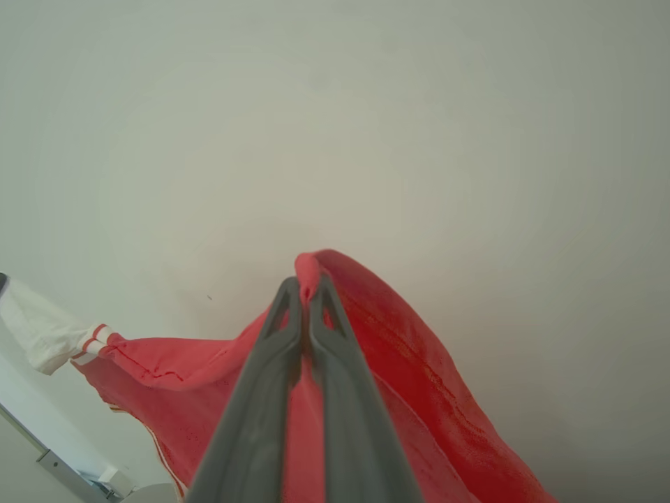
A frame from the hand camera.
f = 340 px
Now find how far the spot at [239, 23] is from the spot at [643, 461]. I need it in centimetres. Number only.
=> 51.5
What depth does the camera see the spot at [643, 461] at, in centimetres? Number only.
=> 28.7
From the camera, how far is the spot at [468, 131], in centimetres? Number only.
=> 24.9
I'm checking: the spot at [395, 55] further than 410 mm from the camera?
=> no
